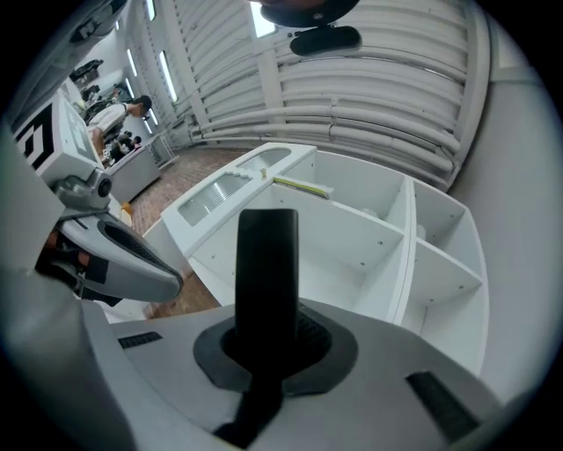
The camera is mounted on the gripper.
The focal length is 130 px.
Operator: distance from camera to the spot at pixel (219,217)? Measure in cm. No need to be exact.
Robot: 32 centimetres
Operator: Next, the distance between the spot at pixel (357,188) and the white shelf at (352,230). Measure in cm. No need to be exact.
Robot: 32 centimetres
Operator: Depth-wise, the white shelf at (352,230) or the spot at pixel (186,247): which comes first?
Robot: the spot at pixel (186,247)
Operator: Which one is closer up, the spot at pixel (388,218) or the spot at pixel (312,132)?
Robot: the spot at pixel (388,218)
Operator: What distance is there between the spot at pixel (219,217) and the spot at pixel (200,139)? Measure in cm. No need to be exact.
Robot: 290 centimetres
Operator: Please determine how far apart the spot at pixel (388,218) and the spot at pixel (179,173) are. Measure in cm. No need to be exact.
Robot: 235 centimetres
Operator: Guess how far the spot at pixel (200,139) is from the lens. Measure in cm. No need to be exact.
Robot: 213 centimetres
Operator: What's the range from the camera to the spot at pixel (179,173)? Measure in cm. No need to be exact.
Robot: 158 centimetres
